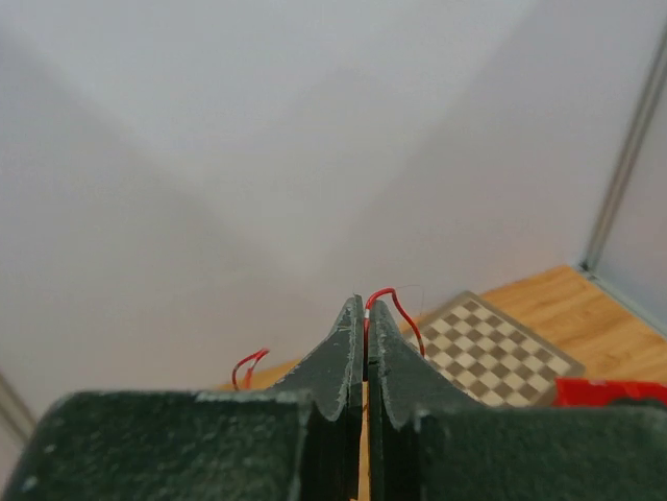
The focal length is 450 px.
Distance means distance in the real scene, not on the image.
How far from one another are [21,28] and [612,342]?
3.426 feet

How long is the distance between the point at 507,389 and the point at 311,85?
1.955 ft

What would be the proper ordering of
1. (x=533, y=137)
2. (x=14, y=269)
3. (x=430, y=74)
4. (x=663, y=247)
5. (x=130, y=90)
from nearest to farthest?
(x=130, y=90)
(x=14, y=269)
(x=430, y=74)
(x=533, y=137)
(x=663, y=247)

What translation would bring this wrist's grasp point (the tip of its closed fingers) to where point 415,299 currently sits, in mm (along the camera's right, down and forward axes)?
(161, 82, 781)

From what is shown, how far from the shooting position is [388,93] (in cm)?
65.6

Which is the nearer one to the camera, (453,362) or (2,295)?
(2,295)

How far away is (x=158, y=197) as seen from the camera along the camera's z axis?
0.617 m

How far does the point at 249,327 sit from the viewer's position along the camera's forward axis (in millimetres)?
801

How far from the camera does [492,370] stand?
2.644ft

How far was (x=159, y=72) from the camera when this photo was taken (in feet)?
1.765

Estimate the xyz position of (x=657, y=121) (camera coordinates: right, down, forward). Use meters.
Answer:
(0.652, -0.260, 0.853)

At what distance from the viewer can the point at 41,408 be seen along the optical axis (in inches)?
28.82

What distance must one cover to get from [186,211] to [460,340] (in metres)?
0.555

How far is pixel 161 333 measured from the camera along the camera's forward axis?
73.8 cm

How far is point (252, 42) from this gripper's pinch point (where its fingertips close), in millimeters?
500

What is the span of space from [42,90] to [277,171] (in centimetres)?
28.4

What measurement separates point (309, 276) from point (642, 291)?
782mm

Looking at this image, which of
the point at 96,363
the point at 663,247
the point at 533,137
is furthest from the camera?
the point at 663,247

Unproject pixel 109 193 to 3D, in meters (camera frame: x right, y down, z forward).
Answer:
(-0.281, -0.072, 0.591)

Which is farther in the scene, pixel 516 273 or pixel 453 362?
pixel 516 273

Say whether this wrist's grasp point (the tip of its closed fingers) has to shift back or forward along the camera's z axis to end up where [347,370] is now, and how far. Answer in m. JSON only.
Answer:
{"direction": "back", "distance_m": 0.061}

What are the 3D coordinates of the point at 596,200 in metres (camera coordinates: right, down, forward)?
(0.604, -0.114, 0.985)

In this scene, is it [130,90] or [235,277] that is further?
[235,277]

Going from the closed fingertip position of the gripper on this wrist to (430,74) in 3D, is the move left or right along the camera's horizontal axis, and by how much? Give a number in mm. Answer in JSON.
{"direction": "right", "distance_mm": 135}

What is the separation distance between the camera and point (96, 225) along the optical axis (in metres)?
0.608

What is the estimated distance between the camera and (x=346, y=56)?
1.985 feet

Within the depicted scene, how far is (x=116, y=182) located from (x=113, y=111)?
0.089 metres
